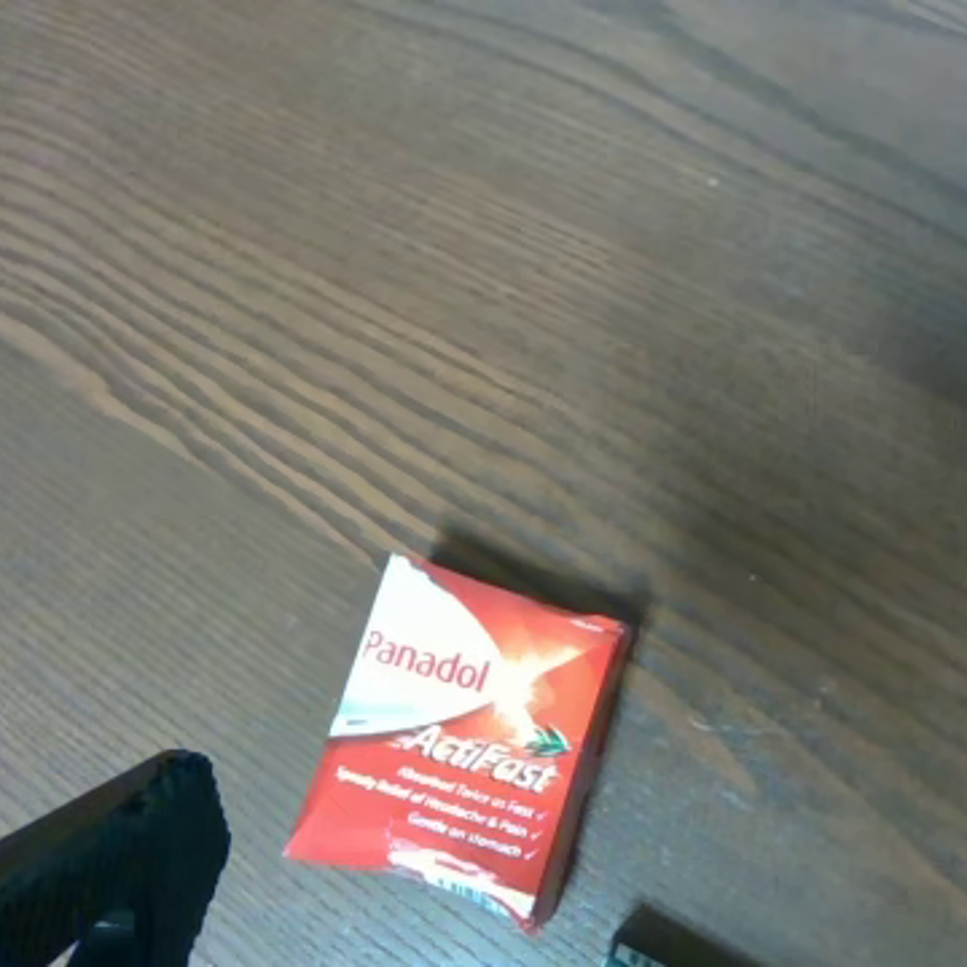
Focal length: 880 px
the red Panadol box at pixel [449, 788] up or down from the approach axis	down
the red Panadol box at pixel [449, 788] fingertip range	14.5 centimetres
